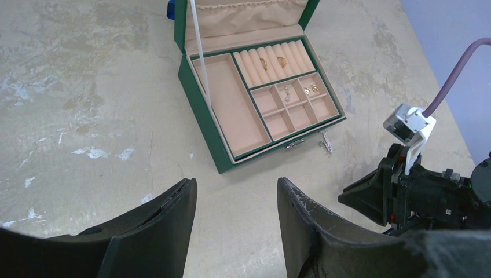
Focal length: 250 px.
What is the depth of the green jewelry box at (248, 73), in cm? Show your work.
Actual size: about 23.5 cm
Endpoints: (184, 89), (318, 58)
Apparent size = sqrt((318 - 184)^2 + (89 - 58)^2) = 138 px
Depth = focal length * actual size / apparent size = 250 * 23.5 / 138 = 42.6 cm
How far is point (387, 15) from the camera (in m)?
0.663
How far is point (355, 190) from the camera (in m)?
0.369
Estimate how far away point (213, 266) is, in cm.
33.7
